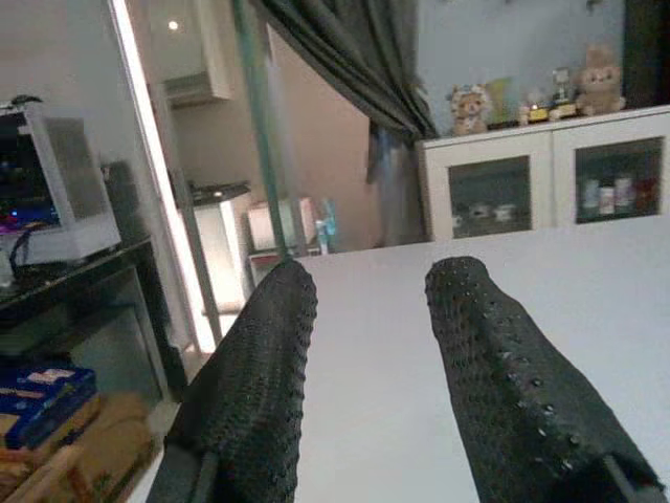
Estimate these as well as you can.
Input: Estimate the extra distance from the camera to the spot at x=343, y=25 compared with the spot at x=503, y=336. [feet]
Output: by 4.0 feet
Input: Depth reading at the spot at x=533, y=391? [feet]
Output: The depth is 0.2 feet.
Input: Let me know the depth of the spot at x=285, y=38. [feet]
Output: I'd say 4.3 feet.
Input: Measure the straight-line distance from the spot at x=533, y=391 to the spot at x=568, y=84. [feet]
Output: 5.0 feet or so.
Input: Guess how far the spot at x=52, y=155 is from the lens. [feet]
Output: Approximately 3.4 feet.
